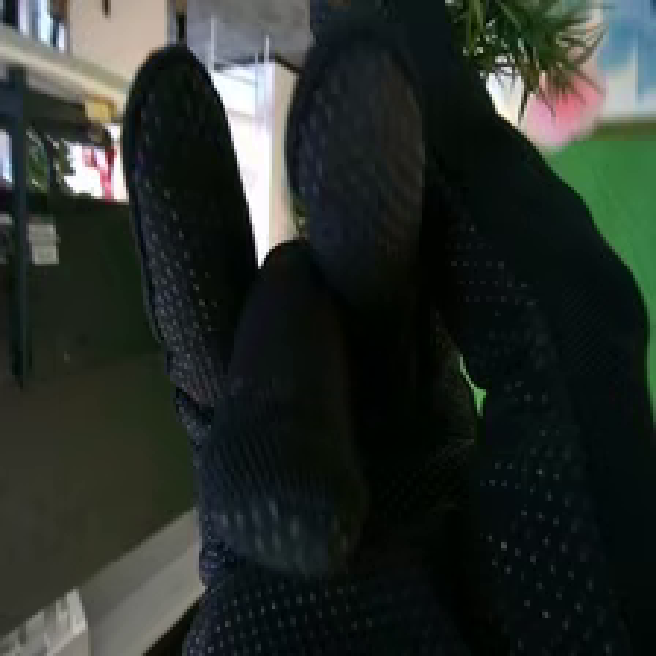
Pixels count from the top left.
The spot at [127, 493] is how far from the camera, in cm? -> Somewhere near 62.2 centimeters.
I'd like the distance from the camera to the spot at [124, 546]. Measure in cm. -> Its depth is about 62.9 centimeters.
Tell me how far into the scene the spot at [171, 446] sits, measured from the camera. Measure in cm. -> It's about 68.2 centimeters away.
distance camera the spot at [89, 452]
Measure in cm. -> That's 56.3 centimeters.
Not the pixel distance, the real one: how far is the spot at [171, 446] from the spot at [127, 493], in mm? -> Just about 90 millimeters.
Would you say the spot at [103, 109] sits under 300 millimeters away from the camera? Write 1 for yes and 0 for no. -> 0
